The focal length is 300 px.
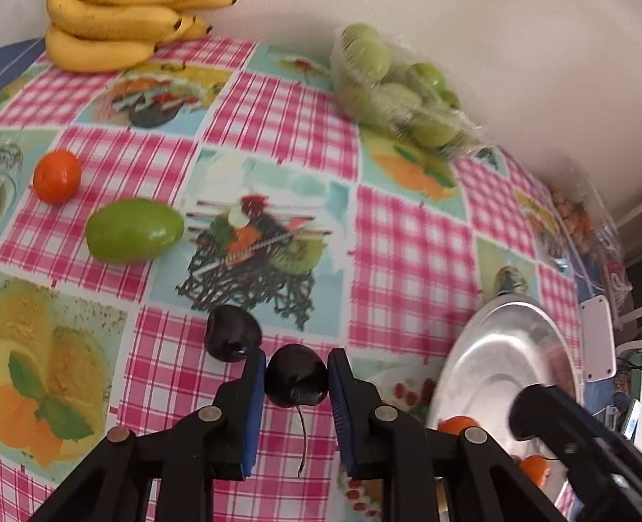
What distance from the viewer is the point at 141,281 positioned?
0.150 meters

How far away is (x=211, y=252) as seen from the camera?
0.173 meters

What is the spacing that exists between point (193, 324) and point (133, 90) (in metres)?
0.223

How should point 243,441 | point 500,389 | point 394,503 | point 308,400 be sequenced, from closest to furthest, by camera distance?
point 394,503, point 243,441, point 308,400, point 500,389

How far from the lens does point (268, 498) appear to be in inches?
4.91

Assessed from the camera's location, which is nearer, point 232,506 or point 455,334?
point 232,506

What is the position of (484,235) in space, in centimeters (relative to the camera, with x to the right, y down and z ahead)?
(16.4, -2.7, 26.9)

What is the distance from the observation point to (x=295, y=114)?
249mm

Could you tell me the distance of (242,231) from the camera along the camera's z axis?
0.184 m

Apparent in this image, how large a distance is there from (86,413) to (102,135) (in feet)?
0.654

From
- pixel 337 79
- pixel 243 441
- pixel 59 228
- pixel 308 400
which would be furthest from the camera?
pixel 337 79

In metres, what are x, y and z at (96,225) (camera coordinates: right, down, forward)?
(-0.115, -0.020, 0.123)

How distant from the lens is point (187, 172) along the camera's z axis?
187 millimetres

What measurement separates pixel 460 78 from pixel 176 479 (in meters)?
0.452

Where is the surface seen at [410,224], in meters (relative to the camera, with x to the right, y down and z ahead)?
(0.072, -0.030, 0.236)

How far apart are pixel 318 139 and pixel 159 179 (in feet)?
0.430

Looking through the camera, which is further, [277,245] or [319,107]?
[319,107]

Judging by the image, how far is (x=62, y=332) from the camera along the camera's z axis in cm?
12.0

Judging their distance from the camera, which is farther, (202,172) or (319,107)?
(319,107)

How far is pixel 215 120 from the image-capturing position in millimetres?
213

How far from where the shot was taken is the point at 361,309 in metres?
0.191

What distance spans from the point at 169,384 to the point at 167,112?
0.205 meters

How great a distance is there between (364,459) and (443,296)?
17.9 cm
